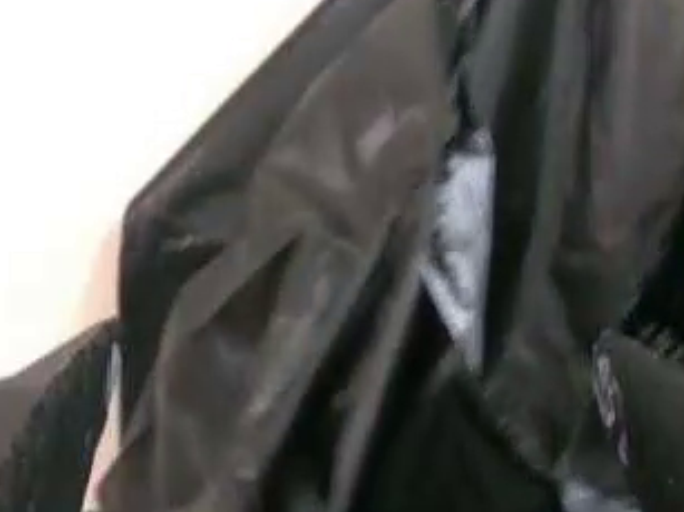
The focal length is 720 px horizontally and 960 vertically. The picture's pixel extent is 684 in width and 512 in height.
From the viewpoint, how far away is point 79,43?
0.772 feet

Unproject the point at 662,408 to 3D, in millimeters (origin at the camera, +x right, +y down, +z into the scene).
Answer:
(50, 18, 117)

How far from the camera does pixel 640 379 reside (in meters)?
0.123

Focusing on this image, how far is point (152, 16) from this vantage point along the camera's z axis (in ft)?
0.796

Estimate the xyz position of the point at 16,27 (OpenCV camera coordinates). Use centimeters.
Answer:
(-10.3, -5.4, 22.8)

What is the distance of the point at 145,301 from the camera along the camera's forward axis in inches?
9.74

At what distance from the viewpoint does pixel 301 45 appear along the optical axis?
0.251 metres

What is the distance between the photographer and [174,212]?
247 mm

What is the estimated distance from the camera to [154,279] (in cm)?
24.7

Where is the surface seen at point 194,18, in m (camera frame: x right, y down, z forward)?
(-0.050, -0.059, 0.248)

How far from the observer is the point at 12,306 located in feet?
0.787

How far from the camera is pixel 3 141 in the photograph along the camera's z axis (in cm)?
23.1
